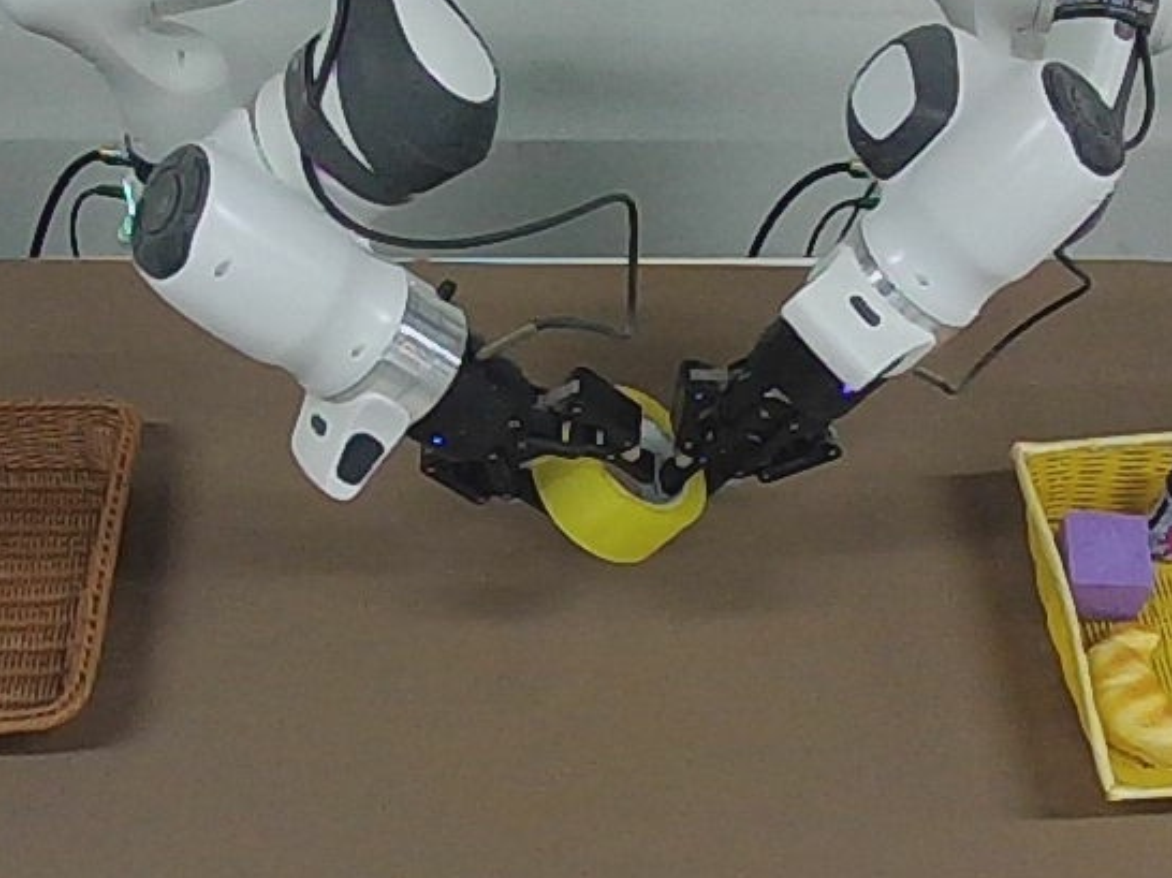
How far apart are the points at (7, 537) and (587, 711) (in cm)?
48.0
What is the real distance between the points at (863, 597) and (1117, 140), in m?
0.434
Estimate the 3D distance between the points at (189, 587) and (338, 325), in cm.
40.8
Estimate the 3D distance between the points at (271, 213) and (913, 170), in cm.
35.3
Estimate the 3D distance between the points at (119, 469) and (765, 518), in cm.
52.1
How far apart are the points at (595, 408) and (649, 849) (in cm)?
32.2
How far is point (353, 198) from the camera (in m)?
0.708
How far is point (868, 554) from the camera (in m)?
1.057
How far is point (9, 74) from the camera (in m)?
1.804
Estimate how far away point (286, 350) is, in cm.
69.3
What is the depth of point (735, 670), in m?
0.994
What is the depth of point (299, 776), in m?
0.938
